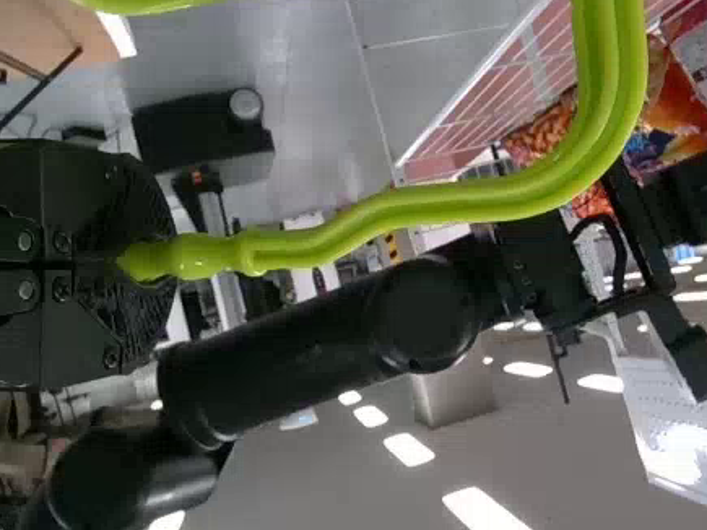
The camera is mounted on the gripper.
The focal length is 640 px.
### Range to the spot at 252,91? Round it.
I'd estimate 298 cm.

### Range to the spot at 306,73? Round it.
I'd estimate 304 cm.

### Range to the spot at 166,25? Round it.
I'd estimate 228 cm.

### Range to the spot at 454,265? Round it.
I'd estimate 42 cm.

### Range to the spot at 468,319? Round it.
I'd estimate 40 cm.

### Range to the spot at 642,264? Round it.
I'd estimate 42 cm.

